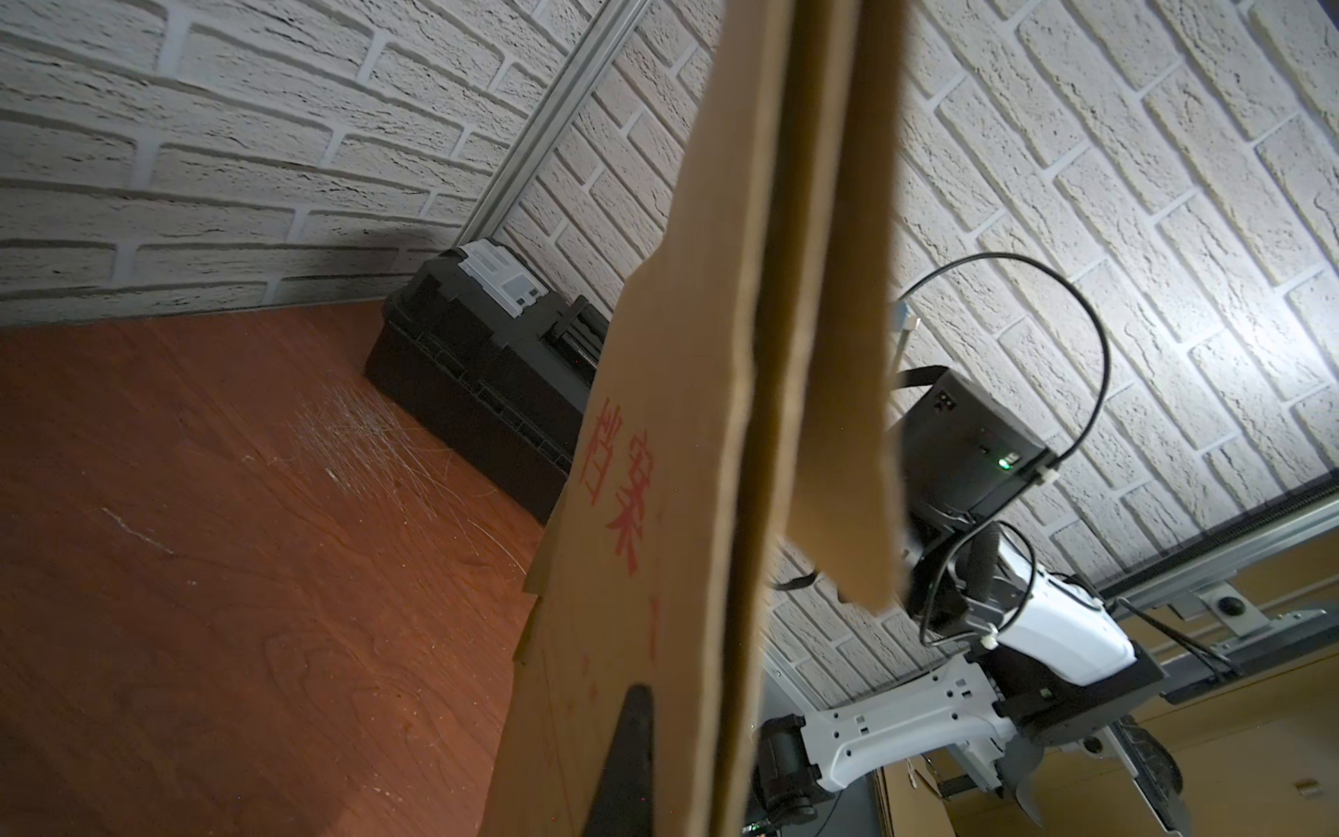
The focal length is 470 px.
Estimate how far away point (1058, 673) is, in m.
0.40
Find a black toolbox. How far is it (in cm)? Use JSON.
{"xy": [485, 370], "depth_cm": 53.8}
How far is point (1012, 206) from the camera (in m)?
0.57
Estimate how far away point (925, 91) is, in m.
0.56
